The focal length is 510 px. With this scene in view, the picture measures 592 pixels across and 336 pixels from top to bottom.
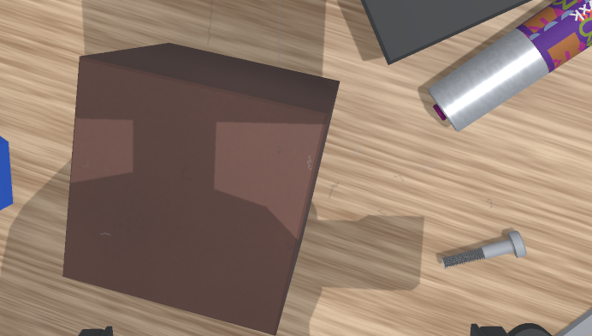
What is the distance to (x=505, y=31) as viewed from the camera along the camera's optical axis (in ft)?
0.46

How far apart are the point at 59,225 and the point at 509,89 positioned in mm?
148

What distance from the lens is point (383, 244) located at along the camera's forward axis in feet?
0.53

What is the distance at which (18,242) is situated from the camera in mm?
179

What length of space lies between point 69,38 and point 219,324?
10.6cm

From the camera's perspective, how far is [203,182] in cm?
10.7

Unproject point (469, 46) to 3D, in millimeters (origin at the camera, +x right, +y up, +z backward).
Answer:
(47, 33, -142)

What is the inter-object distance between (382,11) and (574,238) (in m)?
0.09

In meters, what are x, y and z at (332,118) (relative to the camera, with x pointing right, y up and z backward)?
(0.011, 0.015, -0.152)

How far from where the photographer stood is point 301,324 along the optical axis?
6.84 inches

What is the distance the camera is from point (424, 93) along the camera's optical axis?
5.79 inches

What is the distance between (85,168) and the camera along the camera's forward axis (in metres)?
0.11

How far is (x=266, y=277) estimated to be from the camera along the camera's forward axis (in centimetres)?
11.1

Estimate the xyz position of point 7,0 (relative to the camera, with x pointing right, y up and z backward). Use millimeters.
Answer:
(-89, 52, -155)

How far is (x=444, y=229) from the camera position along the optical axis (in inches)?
6.21
